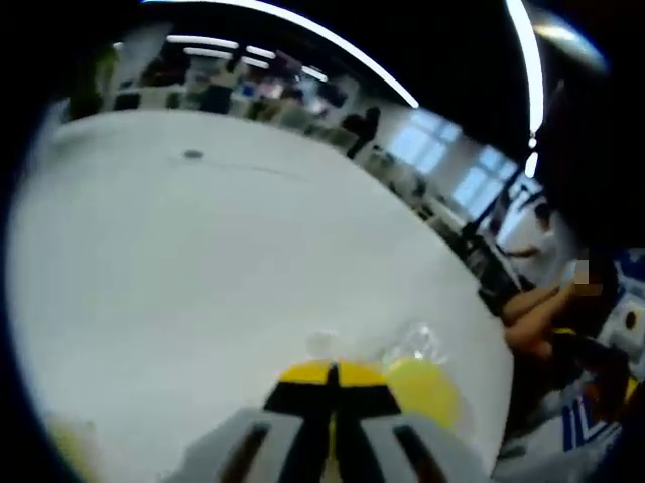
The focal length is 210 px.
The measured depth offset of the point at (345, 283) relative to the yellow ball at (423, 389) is 10.9 centimetres.
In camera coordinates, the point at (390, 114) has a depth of 411.9 centimetres.
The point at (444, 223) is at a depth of 179.7 centimetres.
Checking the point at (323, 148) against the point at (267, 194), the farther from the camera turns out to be the point at (323, 148).
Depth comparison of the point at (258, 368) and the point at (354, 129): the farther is the point at (354, 129).
